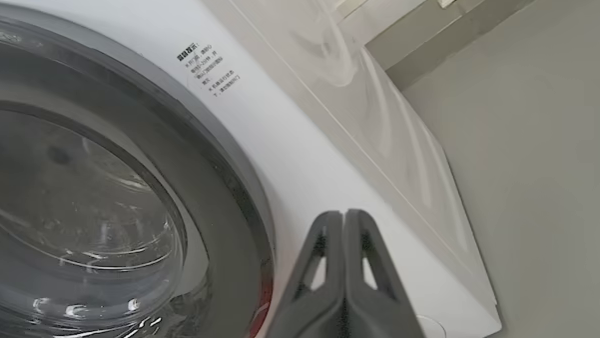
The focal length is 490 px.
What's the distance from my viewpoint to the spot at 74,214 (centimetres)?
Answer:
57.0 centimetres
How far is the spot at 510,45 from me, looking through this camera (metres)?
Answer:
1.069 metres
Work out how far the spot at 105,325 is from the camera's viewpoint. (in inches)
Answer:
24.0 inches
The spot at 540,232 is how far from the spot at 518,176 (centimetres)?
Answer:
13.3 centimetres
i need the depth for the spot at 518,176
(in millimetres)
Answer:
782 millimetres
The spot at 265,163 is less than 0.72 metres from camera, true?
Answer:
Yep
